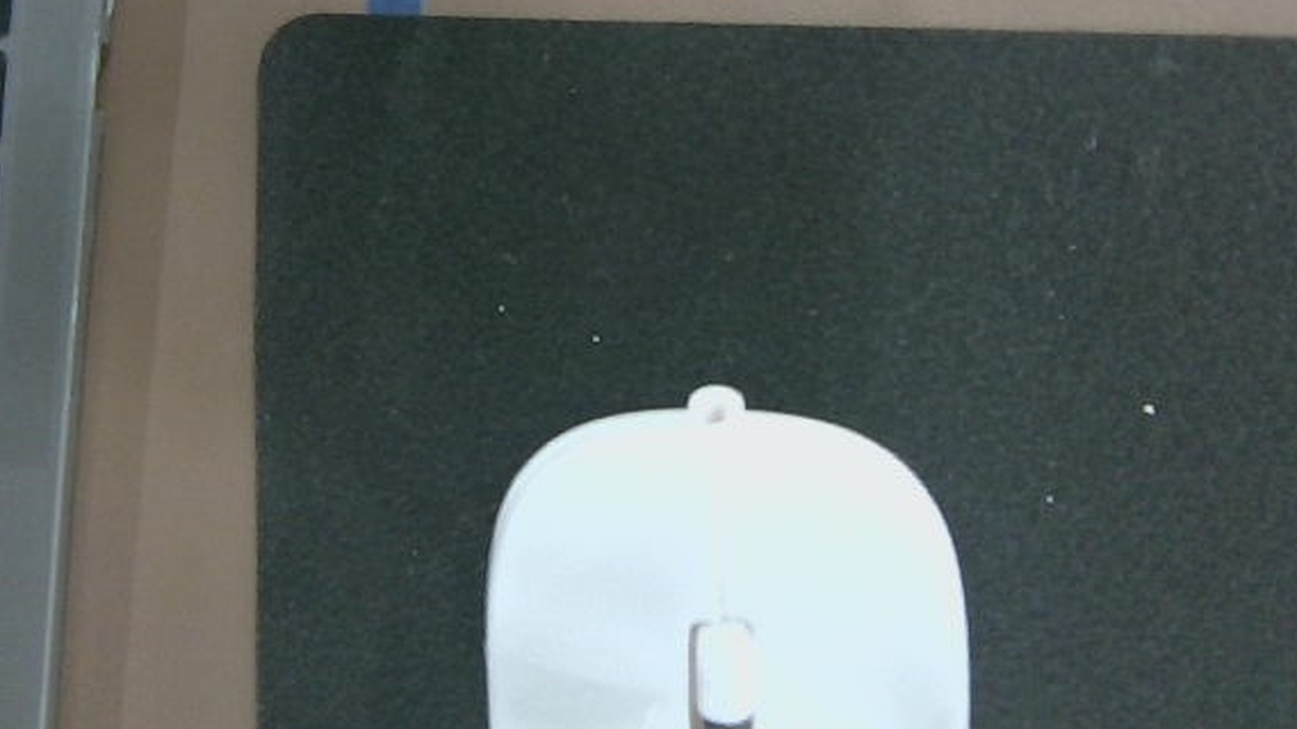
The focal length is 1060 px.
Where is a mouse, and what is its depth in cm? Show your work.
Location: (728, 577)
Edge pixels: (486, 570), (960, 570)
Apparent size = 960 − 486 = 474 px
Physical size ≈ 6.3 cm
Depth = focal length × physical size / apparent size = 1060 × 6.3 / 474 = 14.1 cm
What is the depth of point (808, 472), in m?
0.135
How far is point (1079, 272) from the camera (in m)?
0.195
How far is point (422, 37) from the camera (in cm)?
19.2
